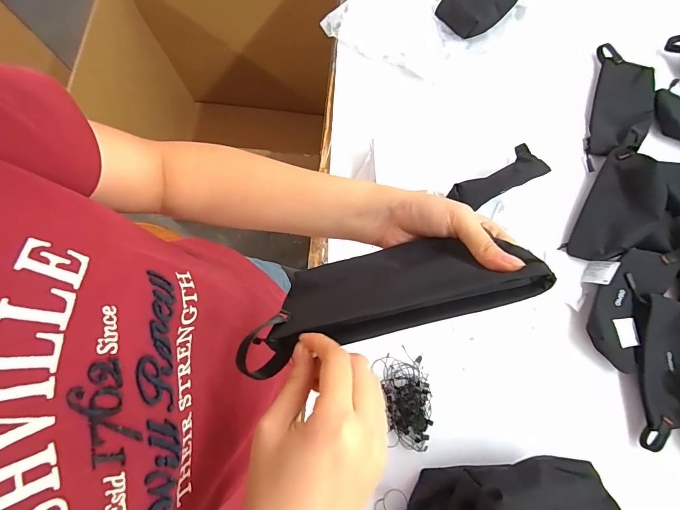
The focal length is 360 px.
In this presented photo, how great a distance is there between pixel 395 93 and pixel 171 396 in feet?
2.021

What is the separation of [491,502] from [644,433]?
0.311 metres

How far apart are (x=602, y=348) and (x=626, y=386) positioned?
0.074m

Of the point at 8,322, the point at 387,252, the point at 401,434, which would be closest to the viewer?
the point at 8,322

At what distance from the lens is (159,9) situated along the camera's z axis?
1.022 meters

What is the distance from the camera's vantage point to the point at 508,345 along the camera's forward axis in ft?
1.813

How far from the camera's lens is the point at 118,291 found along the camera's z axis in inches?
7.97

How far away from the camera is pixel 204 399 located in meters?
0.272

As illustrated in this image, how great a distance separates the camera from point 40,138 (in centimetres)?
20.9

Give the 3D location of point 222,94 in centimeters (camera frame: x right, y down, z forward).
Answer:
(-43.7, -59.8, 133.9)

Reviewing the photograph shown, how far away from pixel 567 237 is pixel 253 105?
1207mm

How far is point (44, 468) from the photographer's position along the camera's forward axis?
170 millimetres

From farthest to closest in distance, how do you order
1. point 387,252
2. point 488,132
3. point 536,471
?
point 488,132, point 536,471, point 387,252

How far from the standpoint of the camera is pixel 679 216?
1.953 feet

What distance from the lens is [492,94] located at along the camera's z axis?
2.124ft

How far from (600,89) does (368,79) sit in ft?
1.403

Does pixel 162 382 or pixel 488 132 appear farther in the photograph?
pixel 488 132

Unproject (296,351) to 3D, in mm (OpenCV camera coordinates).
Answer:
(-30, 66, 247)

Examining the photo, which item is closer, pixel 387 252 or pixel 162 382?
pixel 162 382

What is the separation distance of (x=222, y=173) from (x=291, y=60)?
3.443 ft

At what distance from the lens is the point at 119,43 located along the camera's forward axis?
1114mm

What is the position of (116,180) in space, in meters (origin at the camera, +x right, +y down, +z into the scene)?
(-0.177, -0.059, 0.286)

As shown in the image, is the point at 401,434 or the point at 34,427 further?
the point at 401,434
